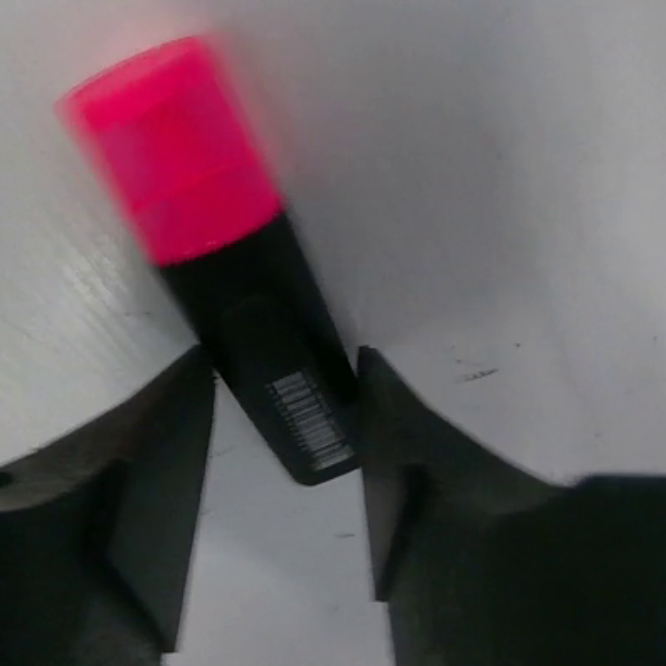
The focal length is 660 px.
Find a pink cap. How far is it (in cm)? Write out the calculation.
Location: (157, 120)
Endpoints: (110, 185), (244, 119)
Span in the image = √((244 - 110)² + (185 - 119)²) = 149 px
Actual span ≈ 2.6 cm
Distance = focal length × actual span / span in the image = 660 × 2.6 / 149 = 11.5 cm
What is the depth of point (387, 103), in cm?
12.3
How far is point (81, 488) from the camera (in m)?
0.07
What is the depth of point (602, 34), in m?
0.12
